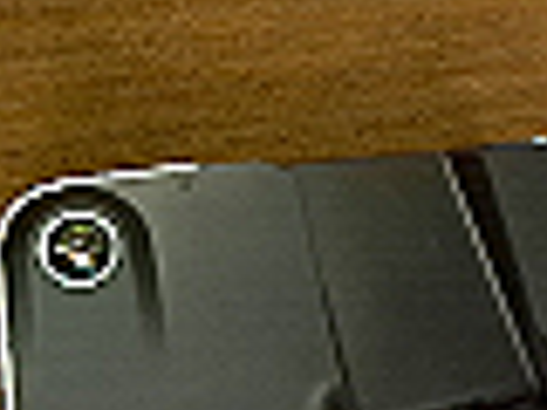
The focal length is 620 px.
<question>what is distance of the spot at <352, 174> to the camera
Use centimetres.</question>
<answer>It's 59.0 cm away.</answer>
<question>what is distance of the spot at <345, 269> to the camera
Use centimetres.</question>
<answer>It's 54.2 cm away.</answer>
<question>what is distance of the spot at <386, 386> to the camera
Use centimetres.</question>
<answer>It's 50.5 cm away.</answer>
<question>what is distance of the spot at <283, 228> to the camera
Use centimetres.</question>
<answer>It's 50.6 cm away.</answer>
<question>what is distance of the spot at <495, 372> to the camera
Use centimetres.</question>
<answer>It's 52.8 cm away.</answer>
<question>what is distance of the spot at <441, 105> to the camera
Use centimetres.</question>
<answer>It's 89.5 cm away.</answer>
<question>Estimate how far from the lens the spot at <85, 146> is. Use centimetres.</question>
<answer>That's 79.6 cm.</answer>
